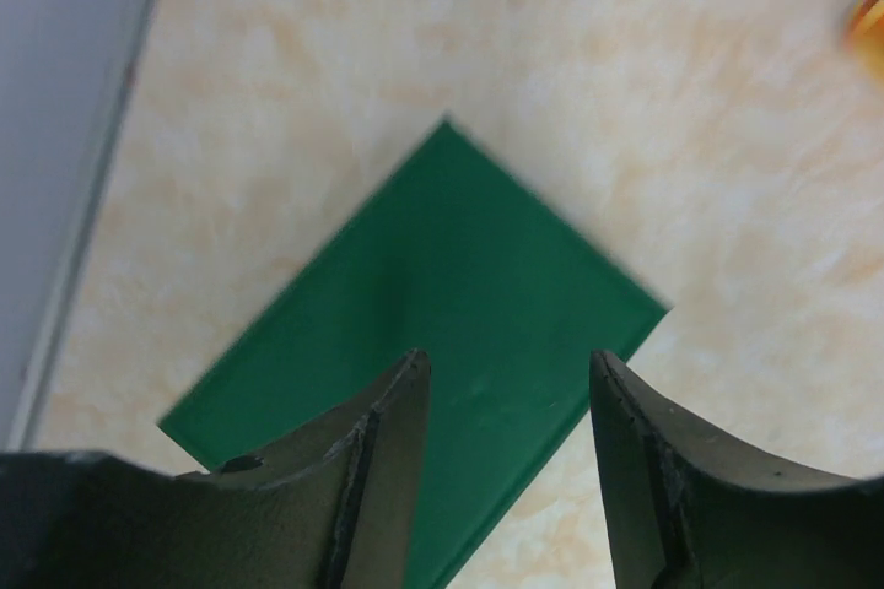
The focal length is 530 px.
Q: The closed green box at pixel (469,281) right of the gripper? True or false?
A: false
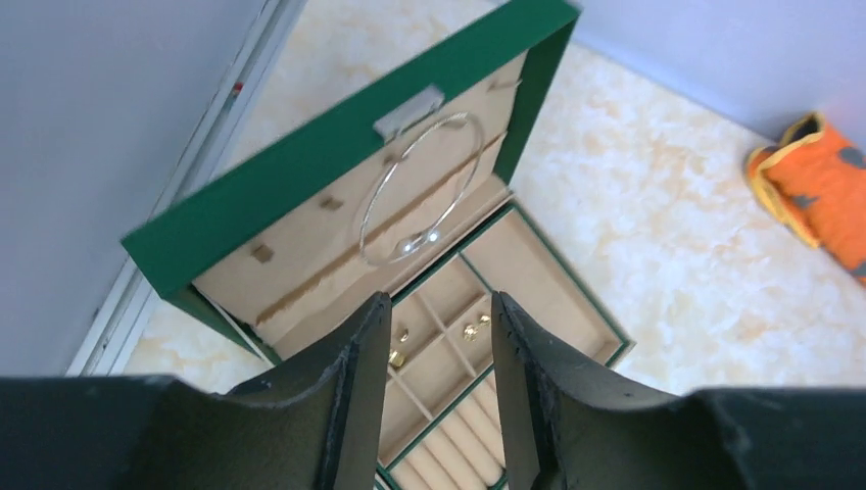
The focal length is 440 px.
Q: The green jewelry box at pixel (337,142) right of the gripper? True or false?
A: false
